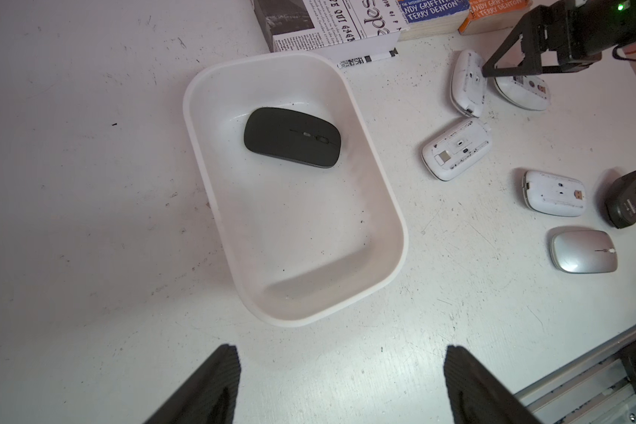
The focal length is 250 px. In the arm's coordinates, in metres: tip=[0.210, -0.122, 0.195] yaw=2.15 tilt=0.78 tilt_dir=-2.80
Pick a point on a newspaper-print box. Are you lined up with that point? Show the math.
Newspaper-print box: pixel (323, 21)
Going straight down, the gripper lands at: (312, 318)
Gap right in the image ≈ -0.001 m
Gap up in the image ≈ 0.331 m
Image right, in the arm's axes = (cos(yaw), sin(yaw)) = (cos(2.15), sin(2.15)) = (-0.547, 0.837)
Image up, in the arm's axes = (-sin(yaw), cos(yaw)) = (-0.837, -0.547)
Move = gap right × image right + gap up × image up = -0.001 × (-0.547, 0.837) + 0.331 × (-0.837, -0.547) = (-0.276, -0.182) m
Target = tip + move = (0.210, -0.122) + (-0.276, -0.182) = (-0.066, -0.304) m
Distance to move = √((-0.276)² + (-0.182)²) = 0.331 m
Lined up (within 0.02 m)? 0.331 ≥ 0.02, so no
